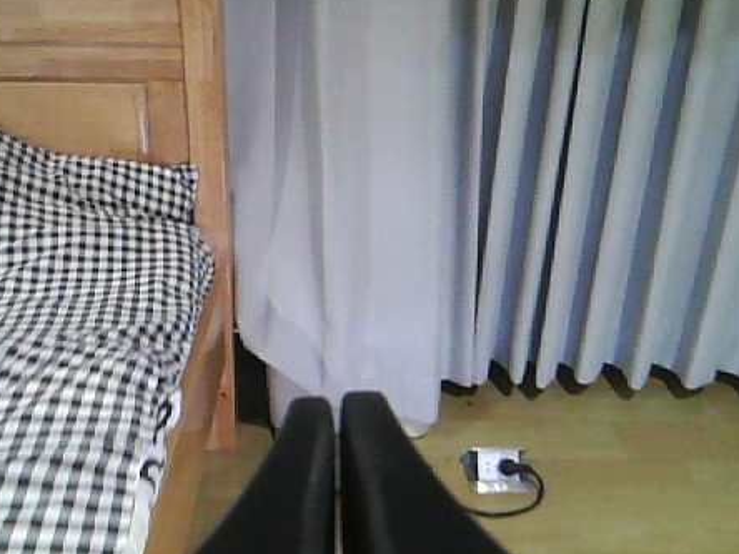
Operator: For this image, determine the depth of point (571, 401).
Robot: 1.85 m
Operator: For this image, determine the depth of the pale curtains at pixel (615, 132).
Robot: 1.65 m
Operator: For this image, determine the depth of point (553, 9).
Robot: 1.55 m
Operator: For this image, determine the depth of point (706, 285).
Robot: 1.78 m
